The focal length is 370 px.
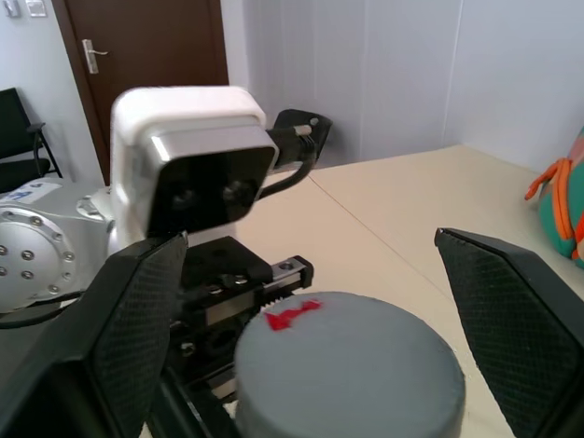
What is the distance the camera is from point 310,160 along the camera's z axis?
16.7 cm

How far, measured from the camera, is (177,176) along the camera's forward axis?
0.11m

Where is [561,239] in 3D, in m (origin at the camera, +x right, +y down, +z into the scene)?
(0.327, 0.024, 0.446)

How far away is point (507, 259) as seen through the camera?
74 millimetres

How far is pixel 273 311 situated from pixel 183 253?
0.03 metres

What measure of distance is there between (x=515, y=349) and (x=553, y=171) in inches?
23.48

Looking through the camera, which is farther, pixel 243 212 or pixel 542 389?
pixel 243 212

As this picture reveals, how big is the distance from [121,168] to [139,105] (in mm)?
24

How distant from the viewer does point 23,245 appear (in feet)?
0.60

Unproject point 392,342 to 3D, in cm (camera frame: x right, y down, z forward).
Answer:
(2.3, 2.8, 8.4)

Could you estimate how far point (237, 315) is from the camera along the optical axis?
148mm

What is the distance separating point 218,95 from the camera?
121 mm

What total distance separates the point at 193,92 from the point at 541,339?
4.35 inches

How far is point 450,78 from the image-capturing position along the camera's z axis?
33.54 inches

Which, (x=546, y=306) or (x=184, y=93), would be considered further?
(x=184, y=93)

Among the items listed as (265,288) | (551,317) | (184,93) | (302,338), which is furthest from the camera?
(265,288)

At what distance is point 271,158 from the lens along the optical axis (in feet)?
0.41

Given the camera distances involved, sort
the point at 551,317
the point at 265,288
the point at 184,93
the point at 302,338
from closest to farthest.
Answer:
the point at 551,317 → the point at 302,338 → the point at 184,93 → the point at 265,288

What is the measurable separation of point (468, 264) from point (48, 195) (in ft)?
0.69

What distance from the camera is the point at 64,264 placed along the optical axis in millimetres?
191

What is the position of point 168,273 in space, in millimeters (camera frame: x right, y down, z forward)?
(-29, 13, 86)

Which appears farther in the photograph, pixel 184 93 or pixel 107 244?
pixel 107 244

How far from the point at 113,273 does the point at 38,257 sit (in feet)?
0.50
